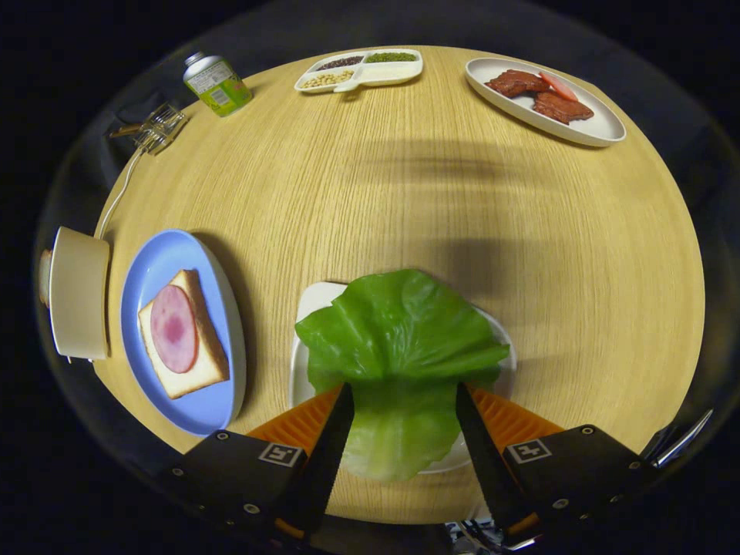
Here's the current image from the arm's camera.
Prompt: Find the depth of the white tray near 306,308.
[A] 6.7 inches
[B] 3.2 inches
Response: A

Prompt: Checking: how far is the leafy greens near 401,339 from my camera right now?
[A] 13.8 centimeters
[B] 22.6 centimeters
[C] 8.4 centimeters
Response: A

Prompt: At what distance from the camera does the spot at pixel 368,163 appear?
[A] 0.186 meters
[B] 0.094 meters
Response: A

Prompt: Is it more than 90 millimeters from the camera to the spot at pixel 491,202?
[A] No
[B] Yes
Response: B

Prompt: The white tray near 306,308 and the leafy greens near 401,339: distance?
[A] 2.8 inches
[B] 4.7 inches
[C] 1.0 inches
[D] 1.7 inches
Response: A

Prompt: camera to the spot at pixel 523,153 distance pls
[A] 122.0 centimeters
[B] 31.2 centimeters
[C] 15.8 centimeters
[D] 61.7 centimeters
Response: C

